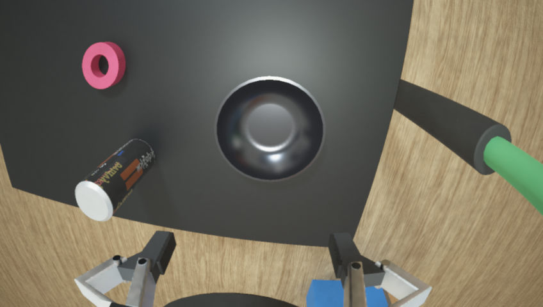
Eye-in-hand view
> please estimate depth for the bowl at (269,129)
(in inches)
Roughly 13.8in.
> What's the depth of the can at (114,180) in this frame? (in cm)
It's about 27.2cm away.
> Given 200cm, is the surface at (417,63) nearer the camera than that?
yes
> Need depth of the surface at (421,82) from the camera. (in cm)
Close to 104.2cm.
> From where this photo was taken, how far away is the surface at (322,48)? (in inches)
About 12.3in from the camera.
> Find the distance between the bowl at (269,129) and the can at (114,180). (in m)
About 0.200m.
